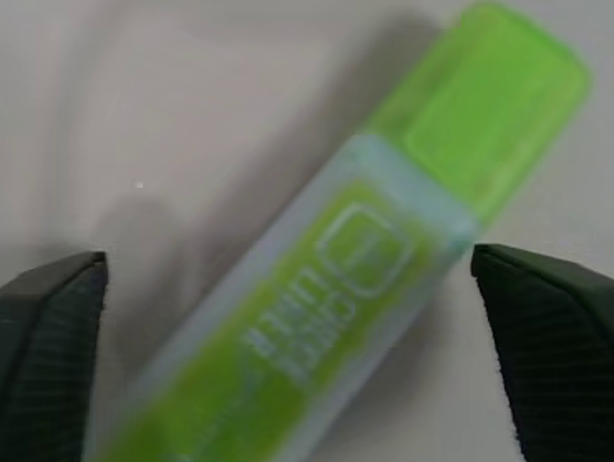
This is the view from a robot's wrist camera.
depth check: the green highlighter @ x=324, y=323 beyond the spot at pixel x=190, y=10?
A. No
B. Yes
A. No
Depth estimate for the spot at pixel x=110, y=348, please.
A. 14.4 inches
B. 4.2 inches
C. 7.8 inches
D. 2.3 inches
B. 4.2 inches
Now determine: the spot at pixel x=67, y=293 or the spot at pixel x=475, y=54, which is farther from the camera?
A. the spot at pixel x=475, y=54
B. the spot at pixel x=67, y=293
A. the spot at pixel x=475, y=54
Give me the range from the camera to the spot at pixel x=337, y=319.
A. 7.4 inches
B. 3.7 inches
B. 3.7 inches
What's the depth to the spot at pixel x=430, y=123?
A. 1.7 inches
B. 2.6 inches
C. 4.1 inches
C. 4.1 inches
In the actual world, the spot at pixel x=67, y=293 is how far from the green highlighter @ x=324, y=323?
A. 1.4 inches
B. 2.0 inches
A. 1.4 inches
